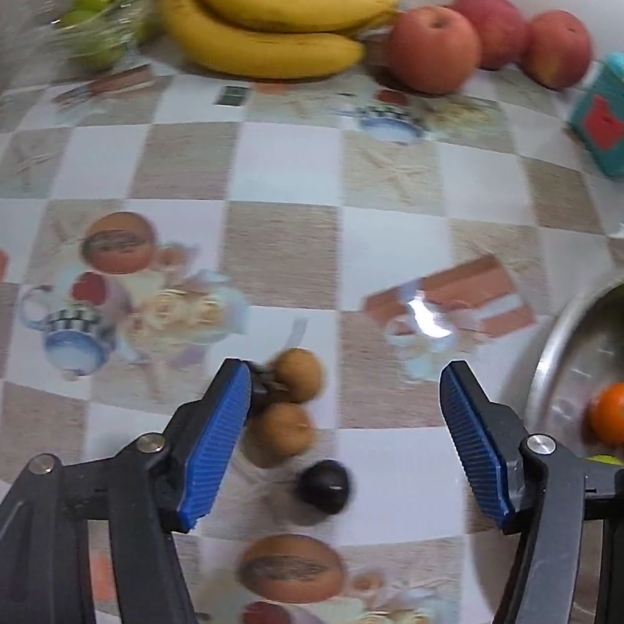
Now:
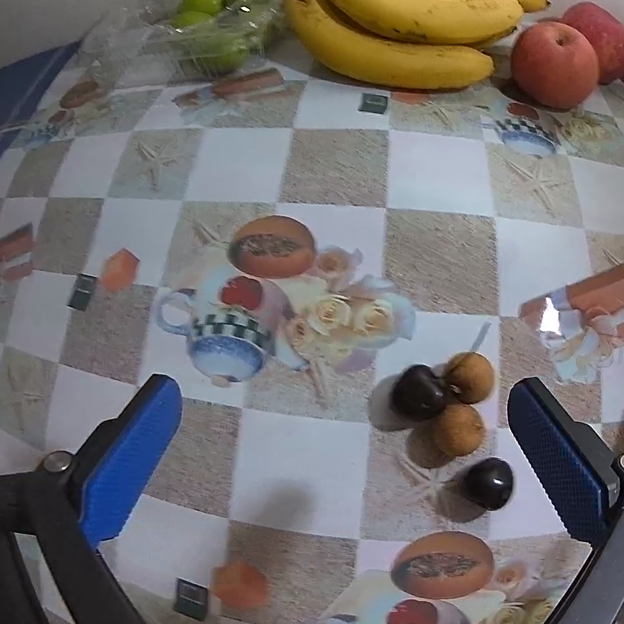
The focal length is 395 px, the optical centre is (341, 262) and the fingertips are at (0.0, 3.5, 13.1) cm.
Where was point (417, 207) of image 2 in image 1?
[258, 199]
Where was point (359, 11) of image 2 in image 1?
[223, 3]
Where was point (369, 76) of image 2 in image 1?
[232, 68]
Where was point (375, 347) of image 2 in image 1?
[208, 342]
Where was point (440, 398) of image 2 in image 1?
[262, 396]
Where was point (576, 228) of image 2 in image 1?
[436, 216]
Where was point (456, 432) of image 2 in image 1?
[280, 432]
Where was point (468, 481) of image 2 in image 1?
[303, 483]
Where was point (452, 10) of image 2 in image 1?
out of view
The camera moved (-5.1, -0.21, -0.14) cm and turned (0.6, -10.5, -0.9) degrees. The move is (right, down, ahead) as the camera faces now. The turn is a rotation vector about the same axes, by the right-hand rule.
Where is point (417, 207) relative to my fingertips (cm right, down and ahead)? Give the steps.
In image 1: (258, 199)
Lens distortion: small
Without the rotation = (258, 199) rotated by (-0.6, 10.5, 0.9) degrees = (333, 204)
Disparity in x = 333 − 417 = -84 px
Pixels from centre = 333 − 341 = -8 px
Depth = (focal length × move right − pixels from centre × move ahead) / disparity = (395 × (-5.1) − (-8) × (-0.14)) / (-84) = (-2014.5 − 1.12) / (-84) = -2015.62 / (-84) = 24.0 cm
Right of the camera = (x − centre x) × depth / focal length = (417 − 341) × 24.0 / 395 = 4.6 cm
Down from the camera = (y − centre y) × depth / focal length = (207 − 262) × 24.0 / 395 = -3.3 cm
Offset = (right, down, depth) − fingertips = (4.6, -3.3, 24.0) − (0.0, 3.5, 13.1) = (4.6, -6.8, 10.9) cm
If I closed now, would that point be between the fingertips? no
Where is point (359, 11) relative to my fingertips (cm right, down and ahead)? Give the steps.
In image 1: (223, 3)
Lens distortion: too large to triangulate
Depth by eye ≈ 24.3 cm
Right of the camera ≈ 1.3 cm
Down from the camera ≈ -18.1 cm
Offset = (right, down, depth) − fingertips = (1.3, -18.1, 24.3) − (0.0, 3.5, 13.1) = (1.3, -21.6, 11.2) cm
If I closed now, would that point be between the fingertips? no
